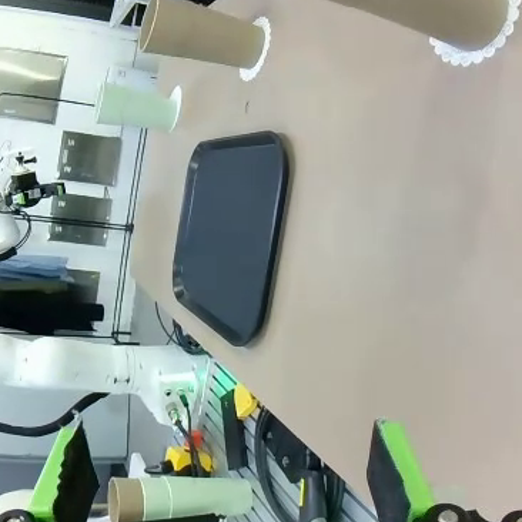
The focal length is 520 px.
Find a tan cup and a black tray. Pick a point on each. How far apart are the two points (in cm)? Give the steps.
Tan cup: at (186, 29), depth ≈ 59.9 cm
Black tray: at (227, 241), depth ≈ 70.0 cm
Offset in the image plane ≈ 27.2 cm
Depth offset = 70.0 − 59.9 = 10.1 cm
Total distance = √(offset in the image plane² + depth offset²) = √(27.2² + 10.1²) = 29.0 cm
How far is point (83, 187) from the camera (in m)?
4.242
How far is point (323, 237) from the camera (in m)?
0.497
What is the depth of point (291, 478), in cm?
74.8
